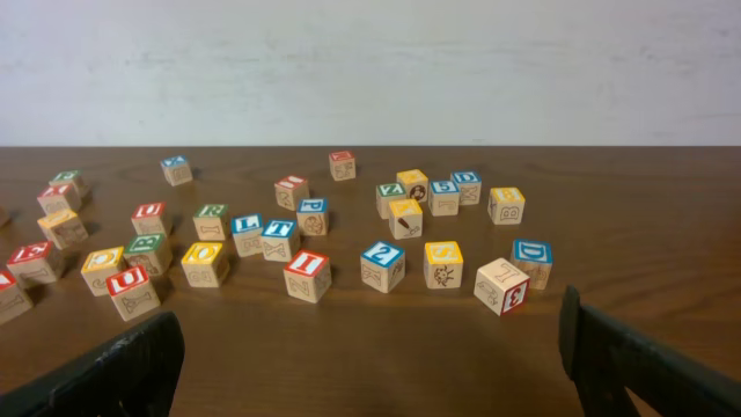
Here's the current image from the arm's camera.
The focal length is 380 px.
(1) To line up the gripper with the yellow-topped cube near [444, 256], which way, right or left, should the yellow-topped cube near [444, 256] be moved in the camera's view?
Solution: left
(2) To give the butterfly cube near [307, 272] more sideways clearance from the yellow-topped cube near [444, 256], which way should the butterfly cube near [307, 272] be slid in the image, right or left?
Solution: left
